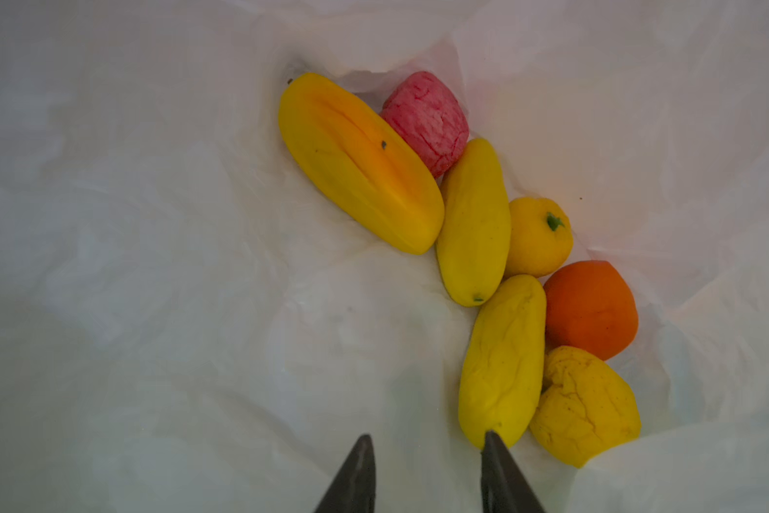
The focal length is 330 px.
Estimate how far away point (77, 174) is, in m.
0.149
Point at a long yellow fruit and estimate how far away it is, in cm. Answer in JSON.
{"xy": [504, 360], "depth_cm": 19.5}
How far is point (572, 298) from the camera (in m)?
0.244
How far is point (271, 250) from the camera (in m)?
0.185
